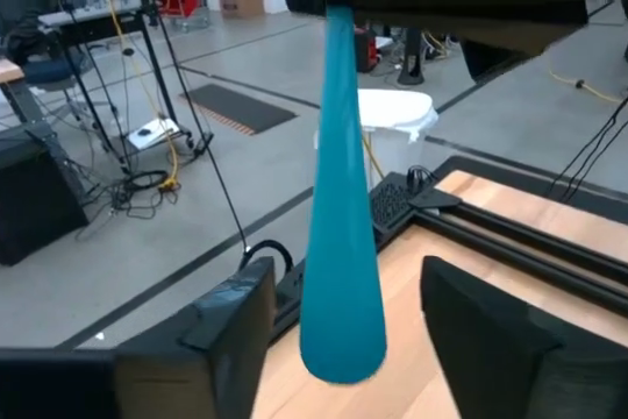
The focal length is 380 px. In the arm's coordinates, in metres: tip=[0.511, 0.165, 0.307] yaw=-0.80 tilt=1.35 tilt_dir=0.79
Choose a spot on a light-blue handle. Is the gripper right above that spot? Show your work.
Light-blue handle: pixel (343, 324)
Going straight down, the gripper lands at: (346, 278)
Error right in the picture ≈ -0.002 m
Error up in the picture ≈ -0.026 m
Picture right, in the arm's axes = (cos(yaw), sin(yaw)) = (cos(-0.80), sin(-0.80)) = (0.697, -0.717)
Picture up, in the arm's axes = (-sin(yaw), cos(yaw)) = (0.717, 0.697)
Move = error right · picture right + error up · picture up = -0.002 · (0.697, -0.717) + (-0.026) · (0.717, 0.697) = (-0.020, -0.017) m
Target = tip + move = (0.511, 0.165) + (-0.020, -0.017) = (0.491, 0.148) m
Distance to move = √((-0.020)² + (-0.017)²) = 0.026 m
Lined up (within 0.02 m)? 0.026 ≥ 0.02, so no
